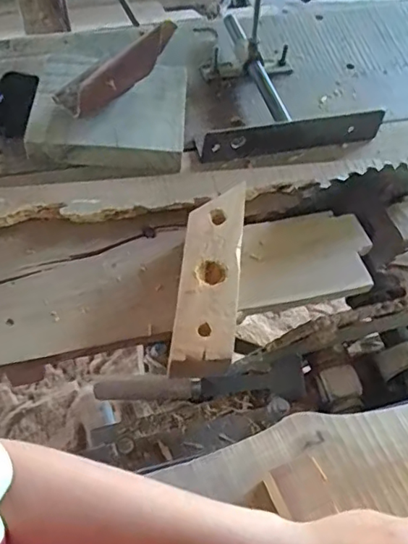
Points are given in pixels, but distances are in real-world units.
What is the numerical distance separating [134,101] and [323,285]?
13.75 inches

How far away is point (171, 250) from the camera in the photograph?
63.6 cm

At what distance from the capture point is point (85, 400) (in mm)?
1283

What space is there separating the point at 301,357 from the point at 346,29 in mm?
585

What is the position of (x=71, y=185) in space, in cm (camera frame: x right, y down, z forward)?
(-15.8, -10.2, 65.0)

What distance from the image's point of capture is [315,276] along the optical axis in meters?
0.631

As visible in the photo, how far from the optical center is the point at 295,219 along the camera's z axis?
27.07 inches

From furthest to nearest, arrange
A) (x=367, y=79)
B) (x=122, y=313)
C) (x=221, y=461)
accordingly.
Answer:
(x=367, y=79) > (x=122, y=313) > (x=221, y=461)

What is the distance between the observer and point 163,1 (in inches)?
93.47

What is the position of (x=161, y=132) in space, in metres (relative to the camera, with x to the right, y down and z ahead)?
(-0.054, -0.173, 0.690)

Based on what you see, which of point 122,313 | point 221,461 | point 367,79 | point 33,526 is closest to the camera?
point 33,526

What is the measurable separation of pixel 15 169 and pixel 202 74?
0.312 m

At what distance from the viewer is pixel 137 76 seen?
27.99 inches

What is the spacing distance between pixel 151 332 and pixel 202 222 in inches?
5.34

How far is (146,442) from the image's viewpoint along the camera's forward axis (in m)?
0.617

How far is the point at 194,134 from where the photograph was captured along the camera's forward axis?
2.493ft

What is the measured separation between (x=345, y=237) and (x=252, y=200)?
124 mm

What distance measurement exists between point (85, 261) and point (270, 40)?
1.689 feet

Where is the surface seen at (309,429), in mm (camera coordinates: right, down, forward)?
(110, 164, 552)

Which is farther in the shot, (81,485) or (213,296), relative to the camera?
(213,296)

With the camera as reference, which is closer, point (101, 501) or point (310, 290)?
point (101, 501)

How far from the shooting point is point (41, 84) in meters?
0.719

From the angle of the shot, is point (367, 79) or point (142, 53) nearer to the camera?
point (142, 53)
